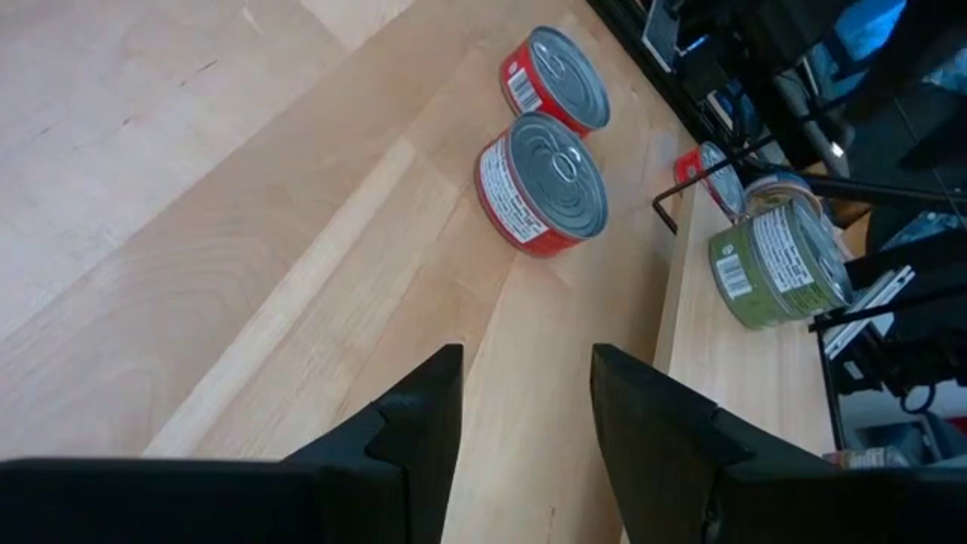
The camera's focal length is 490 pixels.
Q1. I need to center on the green-labelled tin seen at column 774, row 256. Shift left or right?
A1. right

Q2. Up or down in the image to point at the lid seen at column 559, row 176?
A2. up

Q3. on the wrist cam picture how far up or down is the red-labelled tin seen at column 552, row 83 from where the fingers aim
Answer in cm. Round it. Say it as you would aloud.
A3. up: seven centimetres

Q4. Quick check: fingertips to the lid seen at column 559, row 176, along the approach axis, how far in cm? Round it. Say it as you would aloud.
A4. twenty-one centimetres

Q5. How far forward along the approach axis does the red-labelled tin seen at column 552, row 83 sit relative to the gripper's fingertips in cm? Round it. Say it as you would aloud.
A5. twenty-seven centimetres

Q6. would 10 centimetres of forward travel leave the gripper short of the green-labelled tin seen at column 774, row 256
A6. yes

